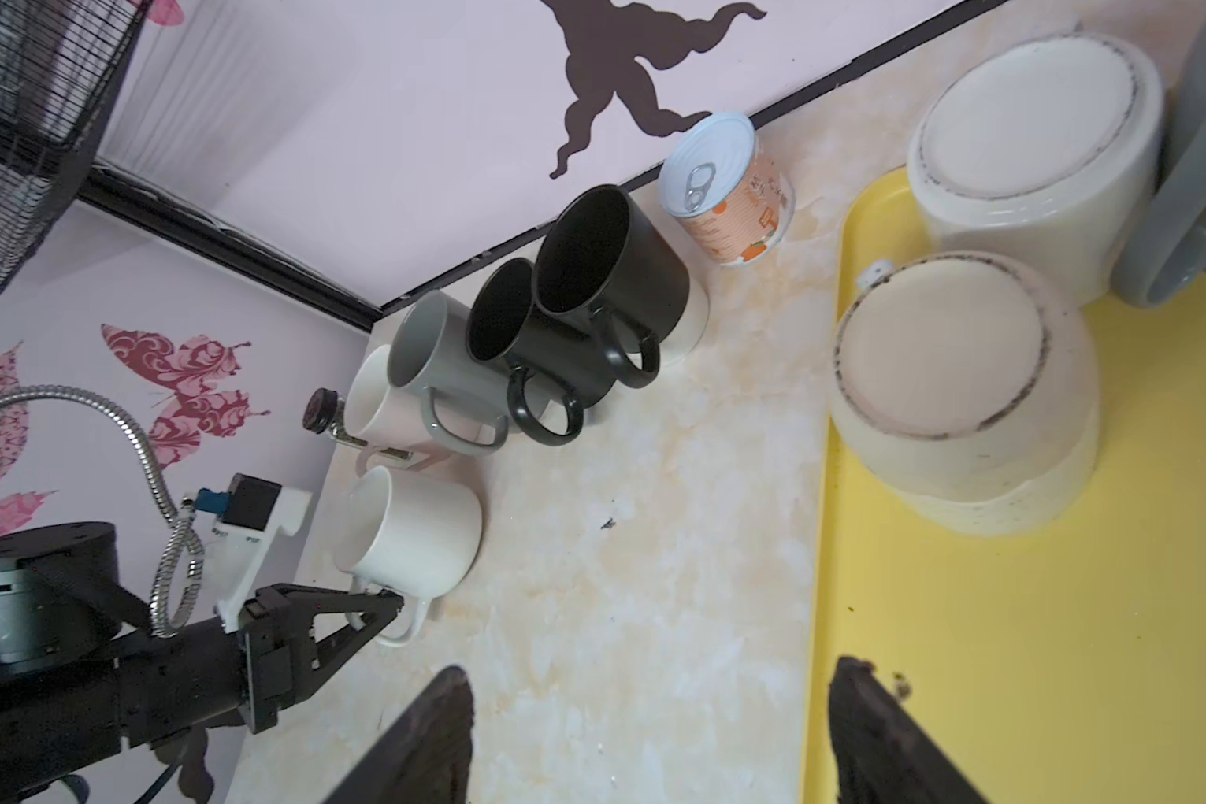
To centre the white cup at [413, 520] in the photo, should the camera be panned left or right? left
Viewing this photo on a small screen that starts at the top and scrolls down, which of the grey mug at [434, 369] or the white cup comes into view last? the white cup
